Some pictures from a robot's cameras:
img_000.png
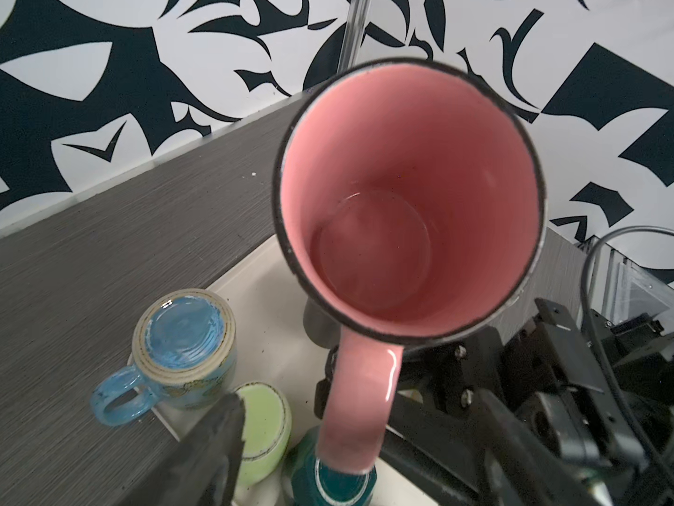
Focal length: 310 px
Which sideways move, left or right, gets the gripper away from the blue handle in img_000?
Right
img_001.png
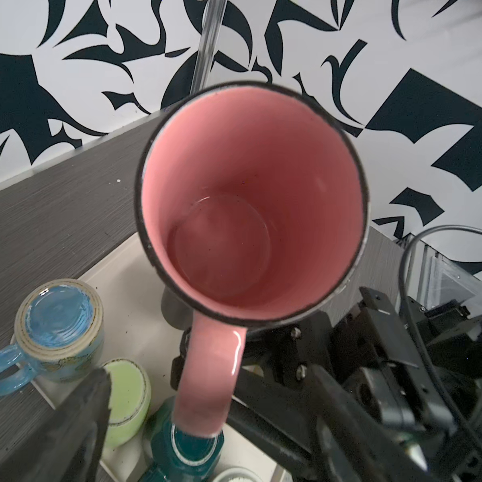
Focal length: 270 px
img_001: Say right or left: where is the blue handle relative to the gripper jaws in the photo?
Left
